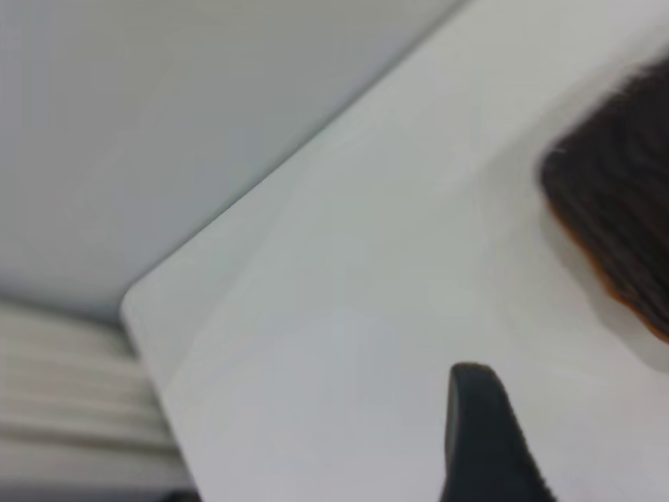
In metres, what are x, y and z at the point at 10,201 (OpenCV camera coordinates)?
(-0.325, -0.049, 0.674)

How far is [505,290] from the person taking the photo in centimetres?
67.8

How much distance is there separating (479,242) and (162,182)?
36.1 cm

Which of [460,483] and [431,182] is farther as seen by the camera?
[431,182]

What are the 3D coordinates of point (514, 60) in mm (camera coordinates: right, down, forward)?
(204, -216, 756)

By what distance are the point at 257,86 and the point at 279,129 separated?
77mm

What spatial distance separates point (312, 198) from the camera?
2.646ft

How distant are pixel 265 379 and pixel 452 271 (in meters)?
0.245

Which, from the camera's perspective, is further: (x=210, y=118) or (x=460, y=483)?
(x=210, y=118)

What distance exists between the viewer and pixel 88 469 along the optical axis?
2.774ft

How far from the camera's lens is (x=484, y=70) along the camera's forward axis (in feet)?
2.514

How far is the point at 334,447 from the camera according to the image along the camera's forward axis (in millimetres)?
698

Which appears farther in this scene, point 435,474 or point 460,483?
point 435,474

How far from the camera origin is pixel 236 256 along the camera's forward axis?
82.4cm

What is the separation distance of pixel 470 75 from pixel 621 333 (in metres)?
0.338

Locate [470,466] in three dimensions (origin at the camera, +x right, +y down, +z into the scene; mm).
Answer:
(18, 29, 90)

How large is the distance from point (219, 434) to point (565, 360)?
1.266 feet

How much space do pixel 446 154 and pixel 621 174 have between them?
21.2 centimetres

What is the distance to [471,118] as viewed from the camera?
75.4cm

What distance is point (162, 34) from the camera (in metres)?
0.622

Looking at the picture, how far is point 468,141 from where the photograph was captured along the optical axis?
29.40 inches
